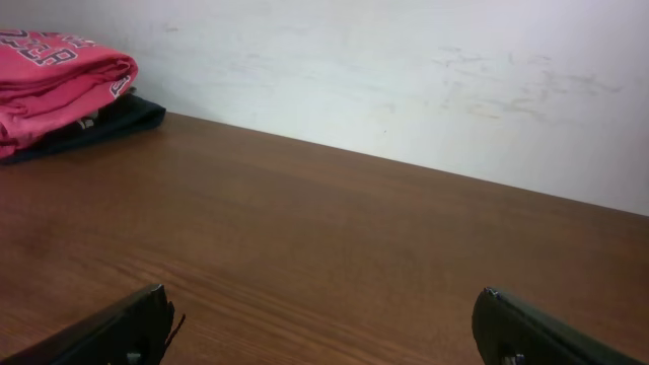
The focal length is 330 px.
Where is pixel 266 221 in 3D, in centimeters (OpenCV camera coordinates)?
(-7.0, 5.1, 41.4)

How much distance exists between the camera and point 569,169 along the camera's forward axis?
53.8cm

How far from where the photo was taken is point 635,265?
0.415 m

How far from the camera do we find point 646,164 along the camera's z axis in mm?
501

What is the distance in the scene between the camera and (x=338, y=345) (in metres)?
0.275

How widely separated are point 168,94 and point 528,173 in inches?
28.65

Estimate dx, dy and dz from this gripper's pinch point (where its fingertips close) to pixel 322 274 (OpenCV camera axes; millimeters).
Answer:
(2, 63, 251)

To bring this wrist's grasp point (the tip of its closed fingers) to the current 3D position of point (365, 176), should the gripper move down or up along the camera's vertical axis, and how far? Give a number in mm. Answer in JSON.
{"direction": "up", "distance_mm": 42}

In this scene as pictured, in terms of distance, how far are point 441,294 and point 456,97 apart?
34.1 centimetres

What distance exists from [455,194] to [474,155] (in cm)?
9.3

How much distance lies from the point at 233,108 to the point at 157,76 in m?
0.187

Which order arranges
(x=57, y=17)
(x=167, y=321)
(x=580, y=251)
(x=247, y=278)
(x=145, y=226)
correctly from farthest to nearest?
1. (x=57, y=17)
2. (x=580, y=251)
3. (x=145, y=226)
4. (x=247, y=278)
5. (x=167, y=321)

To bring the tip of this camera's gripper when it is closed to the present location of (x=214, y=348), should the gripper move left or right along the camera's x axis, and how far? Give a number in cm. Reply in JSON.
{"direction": "left", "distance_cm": 8.5}

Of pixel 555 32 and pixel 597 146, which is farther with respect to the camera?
pixel 597 146

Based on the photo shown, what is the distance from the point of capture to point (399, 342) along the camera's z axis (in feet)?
0.929

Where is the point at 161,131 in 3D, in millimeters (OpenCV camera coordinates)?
(-308, -96, 631)

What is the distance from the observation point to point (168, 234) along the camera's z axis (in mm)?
374

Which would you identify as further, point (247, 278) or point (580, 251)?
point (580, 251)

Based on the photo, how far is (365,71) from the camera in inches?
22.31

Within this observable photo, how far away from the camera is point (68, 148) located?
520 mm

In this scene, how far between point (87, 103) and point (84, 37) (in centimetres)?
31.4

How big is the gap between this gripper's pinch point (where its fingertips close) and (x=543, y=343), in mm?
54

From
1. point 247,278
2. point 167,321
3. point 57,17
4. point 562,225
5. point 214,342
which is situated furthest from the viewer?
point 57,17

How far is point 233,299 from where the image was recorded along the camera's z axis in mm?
305

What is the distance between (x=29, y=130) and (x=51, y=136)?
0.049 metres

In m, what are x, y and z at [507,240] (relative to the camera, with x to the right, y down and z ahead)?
(0.246, 0.079, 0.433)

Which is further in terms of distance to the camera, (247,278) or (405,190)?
(405,190)
